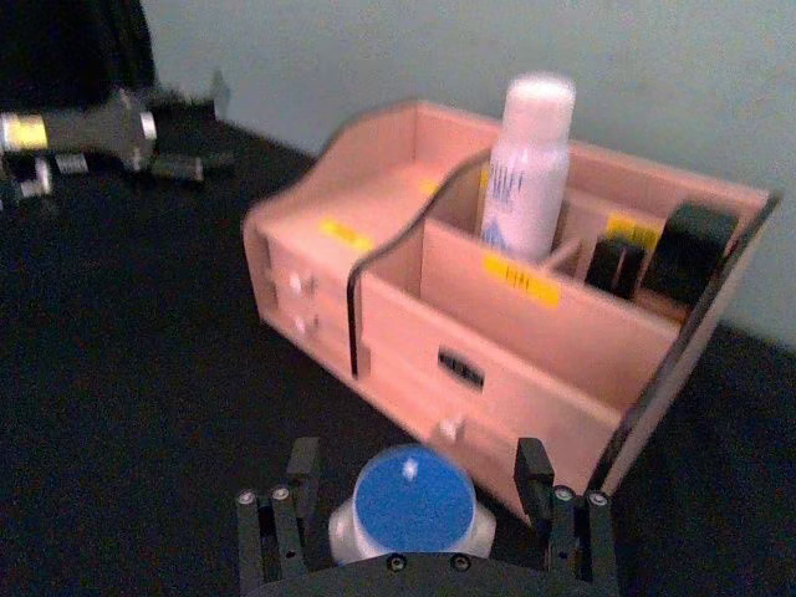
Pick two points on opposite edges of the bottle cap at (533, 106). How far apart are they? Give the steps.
True size ≈ 3.4 cm
Opposite edges: (506, 102), (571, 112)
Size in pixels = √((571 − 506)² + (112 − 102)²) = 66 px
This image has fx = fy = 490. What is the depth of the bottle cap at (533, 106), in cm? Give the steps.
Depth = focal length × true size ÷ size in pixels = 490 × 3.4 ÷ 66 = 25.2 cm
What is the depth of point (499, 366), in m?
0.238
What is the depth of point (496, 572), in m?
0.101
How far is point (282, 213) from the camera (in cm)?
36.6
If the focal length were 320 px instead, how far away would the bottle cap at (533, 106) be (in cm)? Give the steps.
Depth = focal length × true size ÷ size in pixels = 320 × 3.4 ÷ 66 = 16.5 cm
